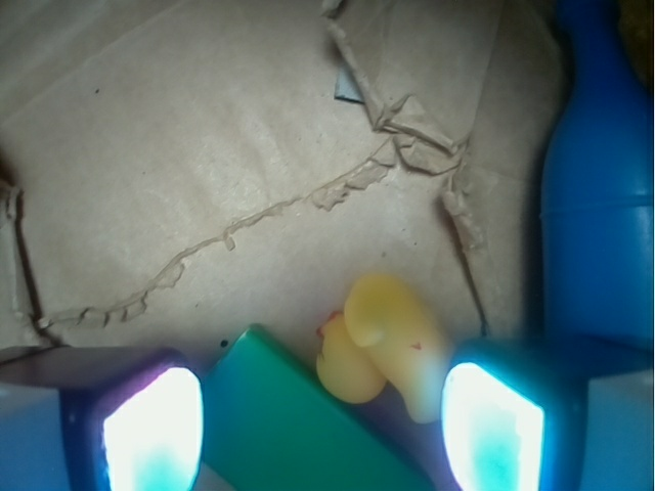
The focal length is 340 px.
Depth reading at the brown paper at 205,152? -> About 8.8 centimetres.
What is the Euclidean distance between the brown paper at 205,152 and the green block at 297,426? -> It comes to 7.1 centimetres.
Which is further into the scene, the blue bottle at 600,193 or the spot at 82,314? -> The spot at 82,314 is the farther one.
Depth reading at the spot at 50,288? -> It's 8.7 centimetres away.
